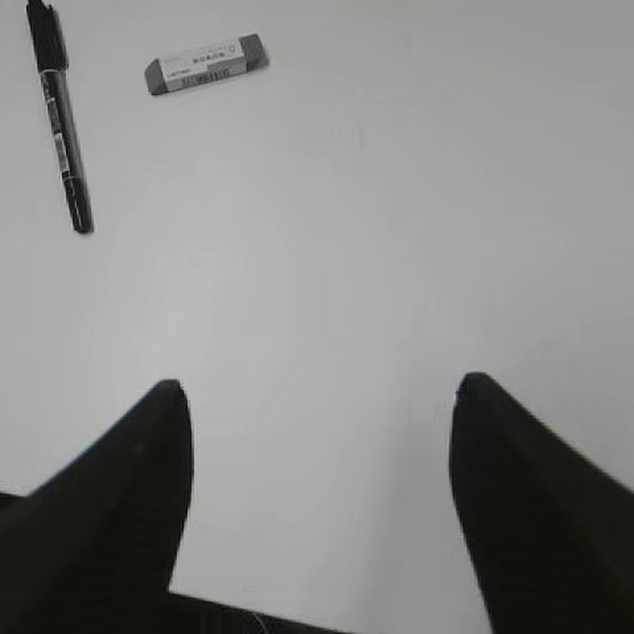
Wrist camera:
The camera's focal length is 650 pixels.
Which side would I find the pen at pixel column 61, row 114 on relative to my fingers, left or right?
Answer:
left
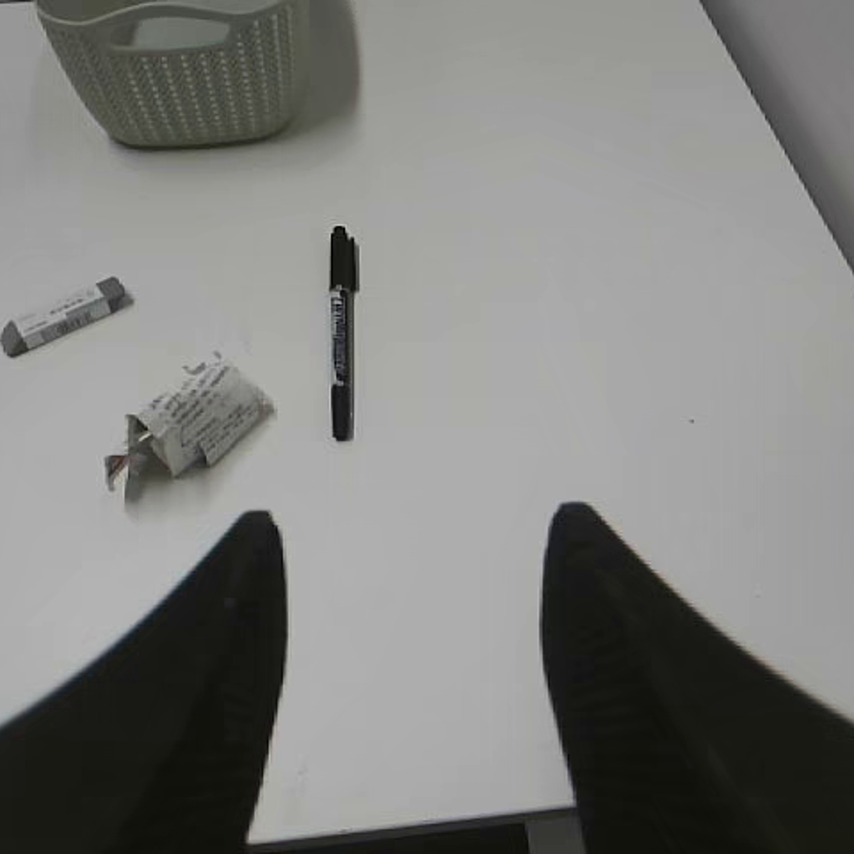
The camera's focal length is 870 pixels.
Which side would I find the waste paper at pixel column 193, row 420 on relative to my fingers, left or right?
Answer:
left
